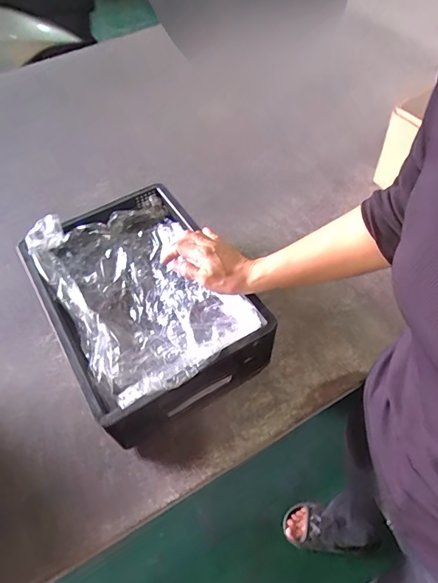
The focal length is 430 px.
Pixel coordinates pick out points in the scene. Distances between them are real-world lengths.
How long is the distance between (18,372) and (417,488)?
0.55 m

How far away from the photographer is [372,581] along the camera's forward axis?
1.01 m

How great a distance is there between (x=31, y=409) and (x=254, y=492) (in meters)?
0.83

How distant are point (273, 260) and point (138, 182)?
1.803 ft

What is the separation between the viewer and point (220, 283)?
539 millimetres

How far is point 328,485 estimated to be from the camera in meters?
1.23

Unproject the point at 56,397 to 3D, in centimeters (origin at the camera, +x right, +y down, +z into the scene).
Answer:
(-23.8, 15.5, 62.4)

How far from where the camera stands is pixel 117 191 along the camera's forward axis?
3.065 feet

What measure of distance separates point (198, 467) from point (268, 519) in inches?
31.01

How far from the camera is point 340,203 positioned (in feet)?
2.76

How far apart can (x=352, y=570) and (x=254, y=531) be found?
26.7cm

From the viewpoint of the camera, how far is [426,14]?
1.13 meters

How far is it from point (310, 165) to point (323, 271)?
19.08 inches

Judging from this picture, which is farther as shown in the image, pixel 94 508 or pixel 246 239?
pixel 246 239

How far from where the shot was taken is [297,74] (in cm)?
174.3

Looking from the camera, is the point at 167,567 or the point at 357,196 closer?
the point at 357,196

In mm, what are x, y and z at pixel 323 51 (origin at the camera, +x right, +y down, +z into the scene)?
(440, -1013, 1798)

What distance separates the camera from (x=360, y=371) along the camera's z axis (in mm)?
619

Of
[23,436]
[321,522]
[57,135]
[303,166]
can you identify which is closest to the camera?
[23,436]

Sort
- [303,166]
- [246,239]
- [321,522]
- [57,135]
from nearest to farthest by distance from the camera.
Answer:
[246,239] < [303,166] < [321,522] < [57,135]

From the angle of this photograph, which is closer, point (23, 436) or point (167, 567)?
point (23, 436)

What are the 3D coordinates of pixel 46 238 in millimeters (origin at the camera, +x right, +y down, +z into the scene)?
(-256, -79, 633)

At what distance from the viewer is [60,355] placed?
661 mm
